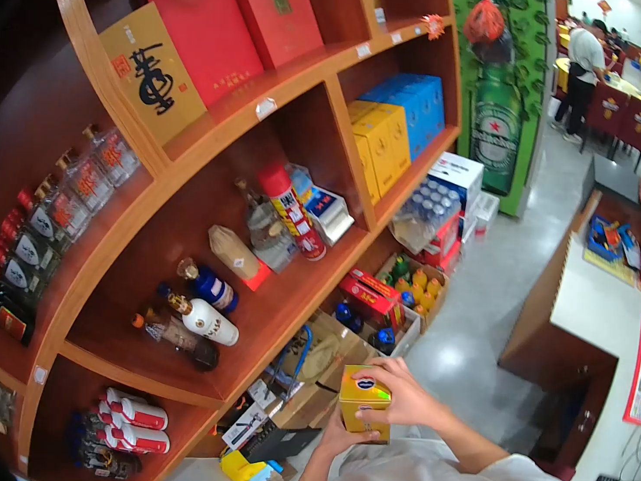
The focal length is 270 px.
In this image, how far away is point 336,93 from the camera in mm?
451

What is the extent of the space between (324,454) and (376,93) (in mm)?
1041

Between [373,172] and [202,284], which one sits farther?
[373,172]

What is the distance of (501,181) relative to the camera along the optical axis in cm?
150.1

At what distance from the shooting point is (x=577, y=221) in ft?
2.294

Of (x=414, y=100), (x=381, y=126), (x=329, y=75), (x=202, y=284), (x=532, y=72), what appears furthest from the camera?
(x=532, y=72)

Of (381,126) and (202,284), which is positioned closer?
(202,284)

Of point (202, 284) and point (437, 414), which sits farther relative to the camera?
point (202, 284)

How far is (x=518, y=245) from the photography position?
59.84 inches

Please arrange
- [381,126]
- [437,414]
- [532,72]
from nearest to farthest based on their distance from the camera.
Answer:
[437,414], [381,126], [532,72]

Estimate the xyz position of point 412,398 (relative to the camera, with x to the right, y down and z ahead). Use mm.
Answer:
(134, 244, 344)

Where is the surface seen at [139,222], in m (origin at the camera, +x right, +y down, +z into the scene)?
(-0.237, -0.023, 0.291)

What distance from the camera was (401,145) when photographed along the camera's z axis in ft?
2.586

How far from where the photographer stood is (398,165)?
2.724 feet

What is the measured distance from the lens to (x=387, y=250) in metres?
1.577

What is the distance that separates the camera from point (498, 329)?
4.321 feet

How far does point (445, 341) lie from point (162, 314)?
159.8cm

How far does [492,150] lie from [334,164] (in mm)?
1426

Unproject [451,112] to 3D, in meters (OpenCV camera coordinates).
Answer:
(0.512, -0.522, 0.901)

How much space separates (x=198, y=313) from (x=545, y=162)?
3.215 m

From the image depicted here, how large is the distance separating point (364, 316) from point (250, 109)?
1.223 m

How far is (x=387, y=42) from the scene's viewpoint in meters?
0.475

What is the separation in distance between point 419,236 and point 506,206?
101.0cm
